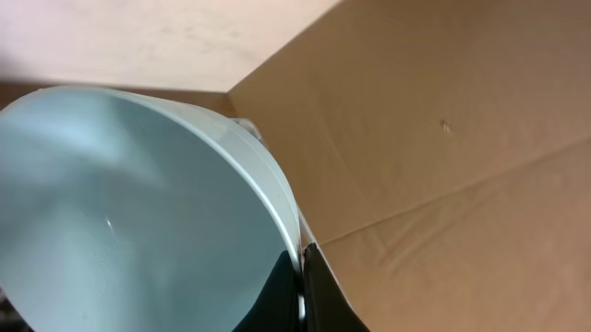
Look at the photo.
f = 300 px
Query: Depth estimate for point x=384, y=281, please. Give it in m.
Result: 0.622 m
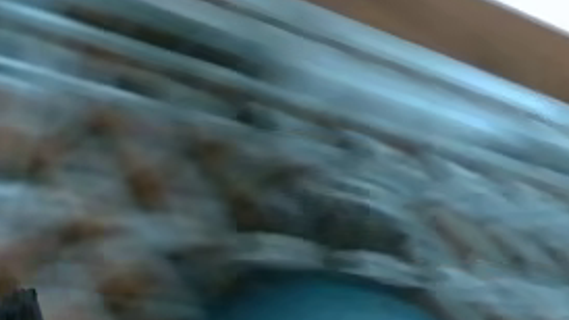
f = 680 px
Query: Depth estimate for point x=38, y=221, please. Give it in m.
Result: 0.337 m
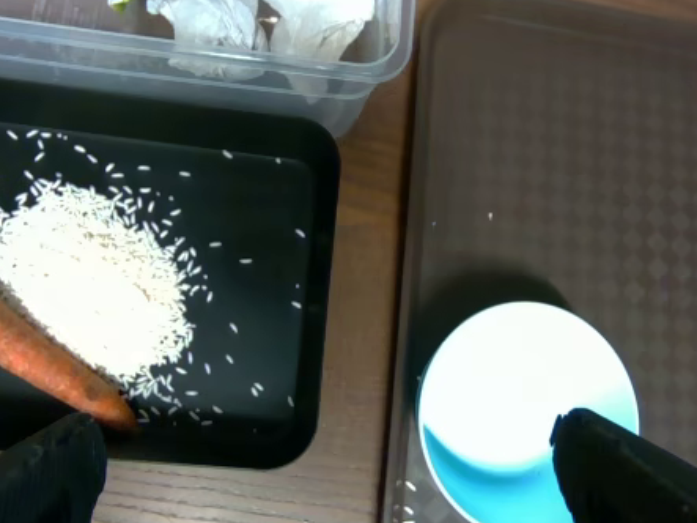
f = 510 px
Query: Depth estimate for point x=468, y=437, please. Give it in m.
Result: 0.304 m
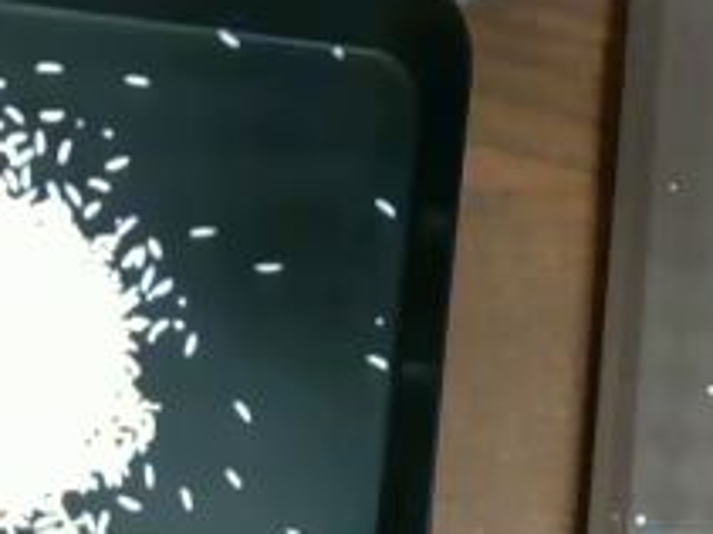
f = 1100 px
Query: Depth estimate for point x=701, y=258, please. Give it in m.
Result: 0.314 m
